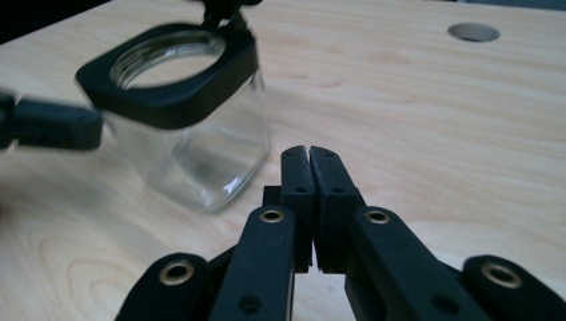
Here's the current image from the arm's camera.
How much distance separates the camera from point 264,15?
38.8 cm or so.

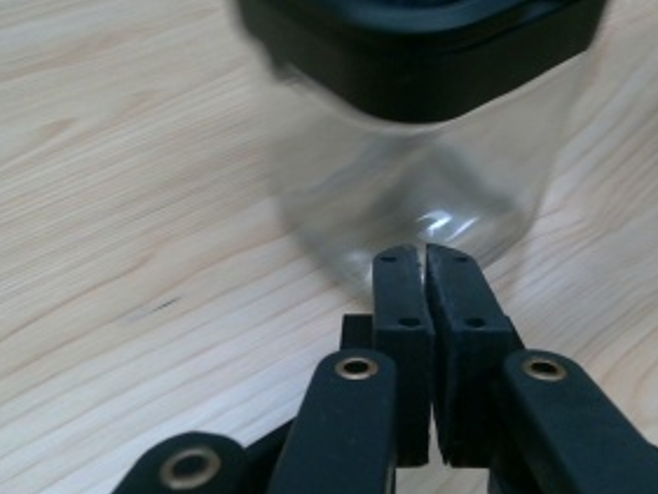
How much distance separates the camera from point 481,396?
7.8 cm or so.

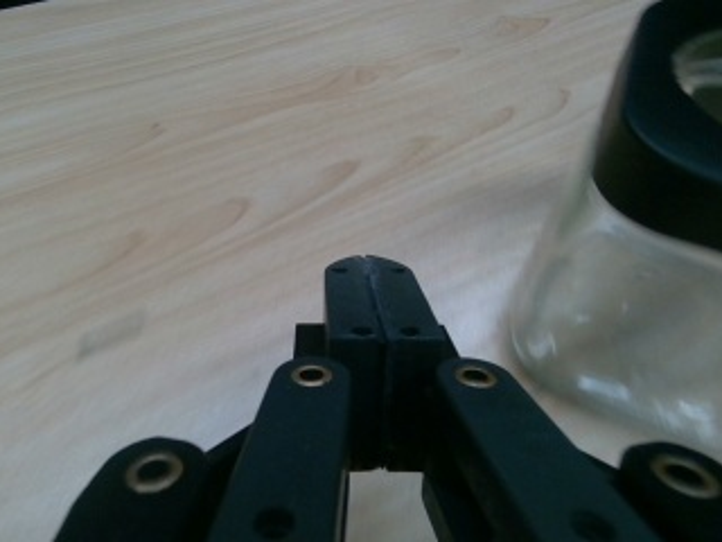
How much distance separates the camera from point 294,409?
6.4 cm or so.

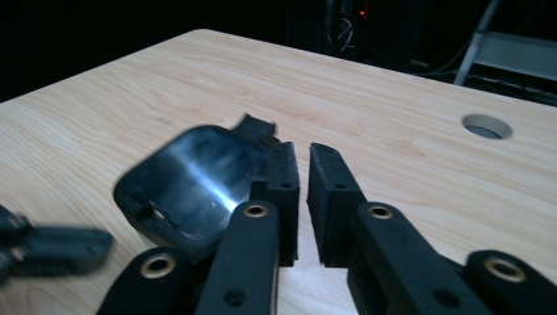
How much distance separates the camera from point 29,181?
27.4 cm or so.

